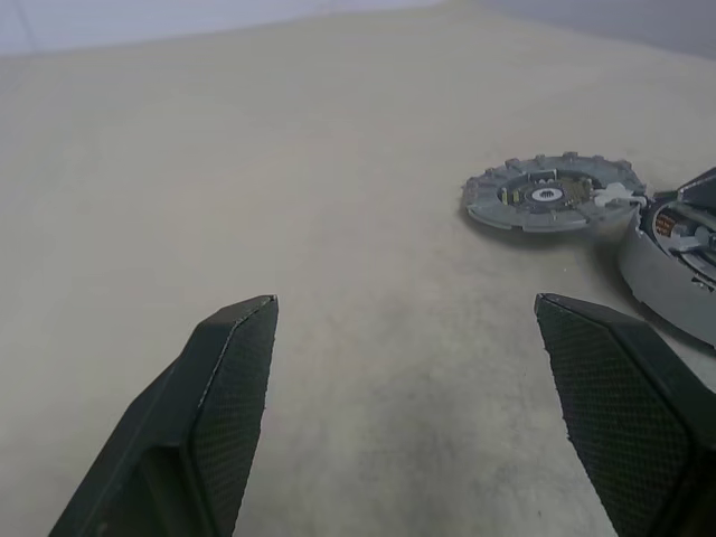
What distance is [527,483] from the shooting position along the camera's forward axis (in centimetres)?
12.5

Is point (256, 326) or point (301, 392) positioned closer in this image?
point (256, 326)

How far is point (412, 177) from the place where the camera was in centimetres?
26.6

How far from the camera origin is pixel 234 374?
0.239 feet

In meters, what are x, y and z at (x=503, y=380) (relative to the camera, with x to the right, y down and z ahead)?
(0.051, 0.039, 0.153)

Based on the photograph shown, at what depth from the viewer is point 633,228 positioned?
188mm

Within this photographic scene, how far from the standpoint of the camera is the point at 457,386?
0.152 m

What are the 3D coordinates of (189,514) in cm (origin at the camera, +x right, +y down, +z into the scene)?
(-2.4, 3.4, 6.1)

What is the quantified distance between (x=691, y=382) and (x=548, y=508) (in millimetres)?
74

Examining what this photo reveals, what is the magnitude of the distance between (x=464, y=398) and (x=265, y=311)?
3.35 inches

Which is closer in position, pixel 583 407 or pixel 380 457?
pixel 583 407

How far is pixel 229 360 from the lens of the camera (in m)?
0.072

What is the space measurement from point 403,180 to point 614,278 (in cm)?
12.4

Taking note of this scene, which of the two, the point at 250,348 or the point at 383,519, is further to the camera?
the point at 383,519

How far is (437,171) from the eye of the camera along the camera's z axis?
0.887ft

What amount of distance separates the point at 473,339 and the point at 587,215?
0.085 meters

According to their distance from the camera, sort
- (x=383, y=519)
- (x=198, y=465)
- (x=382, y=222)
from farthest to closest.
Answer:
(x=382, y=222) > (x=383, y=519) > (x=198, y=465)

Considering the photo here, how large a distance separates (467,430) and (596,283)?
10.3cm

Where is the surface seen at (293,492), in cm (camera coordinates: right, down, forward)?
(-1.8, 6.4, 12.6)

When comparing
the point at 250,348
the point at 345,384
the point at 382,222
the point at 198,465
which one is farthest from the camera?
the point at 382,222

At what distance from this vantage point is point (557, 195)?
22.5cm

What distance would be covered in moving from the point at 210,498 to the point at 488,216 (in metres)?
0.185

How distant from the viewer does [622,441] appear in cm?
7.0
